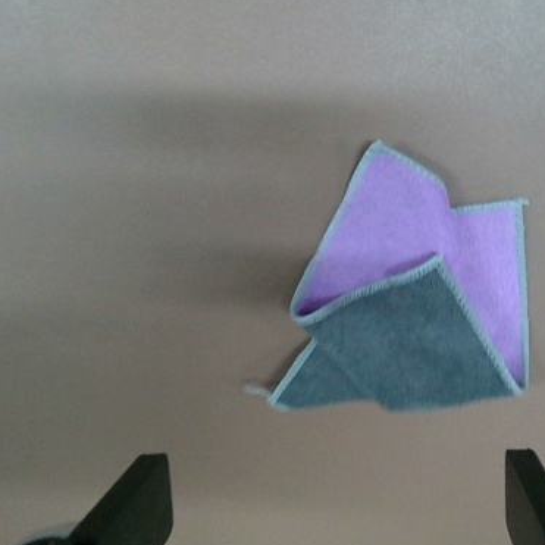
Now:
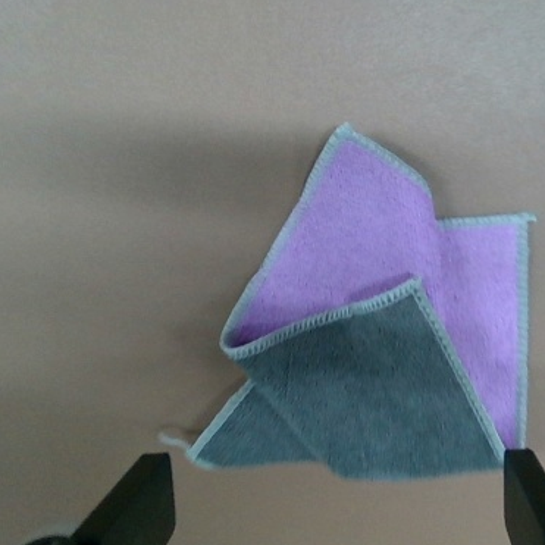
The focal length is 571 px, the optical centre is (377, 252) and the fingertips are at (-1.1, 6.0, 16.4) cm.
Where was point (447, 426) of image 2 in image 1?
[468, 366]
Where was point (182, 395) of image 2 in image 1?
[261, 352]
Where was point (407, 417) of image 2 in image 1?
[437, 361]
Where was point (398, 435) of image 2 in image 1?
[431, 375]
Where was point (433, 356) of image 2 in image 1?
[455, 314]
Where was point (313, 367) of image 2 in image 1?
[362, 328]
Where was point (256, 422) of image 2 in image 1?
[320, 372]
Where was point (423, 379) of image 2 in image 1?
[448, 332]
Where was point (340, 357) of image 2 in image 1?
[382, 319]
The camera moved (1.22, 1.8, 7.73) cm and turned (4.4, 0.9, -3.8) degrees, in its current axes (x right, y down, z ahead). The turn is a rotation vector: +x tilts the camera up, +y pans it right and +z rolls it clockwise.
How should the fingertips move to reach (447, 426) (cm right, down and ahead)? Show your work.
Match in image 1: (468, 366)
Lens distortion: small
Without the rotation = (468, 366) rotated by (-4.4, -0.9, 3.8) degrees = (451, 418)
Parallax in y = 418 - 426 = -8 px, too small to triangulate
Estimated depth ≈ 27.4 cm
Right of the camera = (x - centre x) * depth / focal length = (447 - 377) * 27.4 / 571 = 3.4 cm
Down from the camera = (y - centre y) * depth / focal length = (426 - 252) * 27.4 / 571 = 8.3 cm
Offset = (right, down, depth) - fingertips = (3.4, 8.3, 27.4) - (-1.1, 6.0, 16.4) = (4.5, 2.3, 11.0) cm
Between the fingers? no
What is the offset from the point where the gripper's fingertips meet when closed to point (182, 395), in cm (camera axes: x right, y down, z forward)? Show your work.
Match in image 1: (261, 352)
Lens distortion: small
Without the rotation = (261, 352) rotated by (-4.4, -0.9, 3.8) degrees = (242, 390)
Parallax in x = 242 - 182 = 60 px
Pixels from centre = 242 - 377 = -135 px
Depth = (focal length * move right - pixels from centre * move ahead) / parallax = (571 * 1.22 - (-135) * 7.73) / 60 = (696.62 - (-1043.55)) / 60 = 1740.17 / 60 = 29.0 cm
Right of the camera ≈ -10.0 cm
Down from the camera ≈ 7.4 cm
Offset = (right, down, depth) - fingertips = (-10.0, 7.4, 29.0) - (-1.1, 6.0, 16.4) = (-8.9, 1.4, 12.6) cm
Between the fingers? no
